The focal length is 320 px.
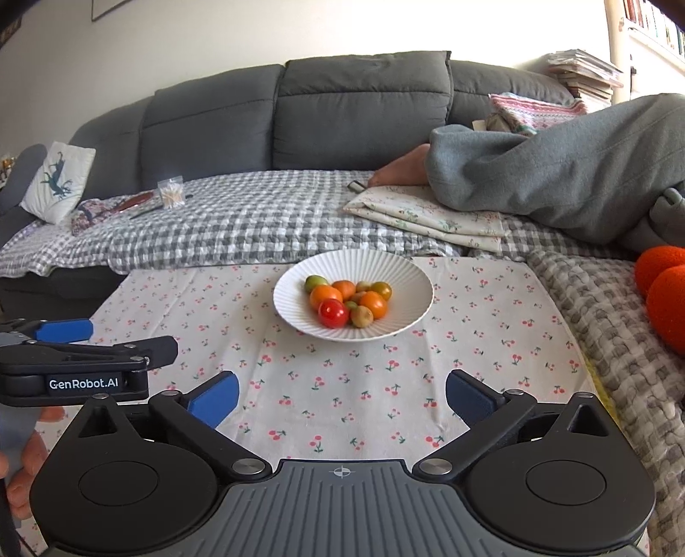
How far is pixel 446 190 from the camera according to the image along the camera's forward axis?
0.603m

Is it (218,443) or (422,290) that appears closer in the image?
(218,443)

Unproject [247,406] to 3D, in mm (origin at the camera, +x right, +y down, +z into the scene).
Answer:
(-107, 123, 331)

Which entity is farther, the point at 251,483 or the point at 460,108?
the point at 460,108

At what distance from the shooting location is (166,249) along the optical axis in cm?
60.0

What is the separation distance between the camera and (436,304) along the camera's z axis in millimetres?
459

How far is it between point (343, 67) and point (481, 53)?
0.595 m

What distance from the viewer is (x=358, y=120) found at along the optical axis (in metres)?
0.905

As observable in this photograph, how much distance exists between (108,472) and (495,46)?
152.3 cm

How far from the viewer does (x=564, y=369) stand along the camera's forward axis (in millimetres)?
314

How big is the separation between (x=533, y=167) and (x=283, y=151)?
79.9 cm

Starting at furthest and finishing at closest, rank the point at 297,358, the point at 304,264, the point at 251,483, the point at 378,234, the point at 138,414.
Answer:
the point at 378,234 → the point at 304,264 → the point at 297,358 → the point at 138,414 → the point at 251,483

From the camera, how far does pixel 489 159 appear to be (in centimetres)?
55.6

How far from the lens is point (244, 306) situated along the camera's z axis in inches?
19.04

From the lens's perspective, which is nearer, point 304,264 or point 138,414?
point 138,414

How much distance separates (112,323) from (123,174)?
0.973 m

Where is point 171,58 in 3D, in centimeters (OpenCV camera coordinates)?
(-80.8, -111.9, 102.2)

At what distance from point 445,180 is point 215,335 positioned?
51.4 centimetres

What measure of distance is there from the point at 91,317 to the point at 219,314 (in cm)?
29.9

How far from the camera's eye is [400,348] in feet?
1.296

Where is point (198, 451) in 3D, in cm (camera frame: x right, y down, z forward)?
(-3.3, 3.5, 6.1)

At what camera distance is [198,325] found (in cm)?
45.2

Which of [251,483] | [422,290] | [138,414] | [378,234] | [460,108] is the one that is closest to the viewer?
[251,483]
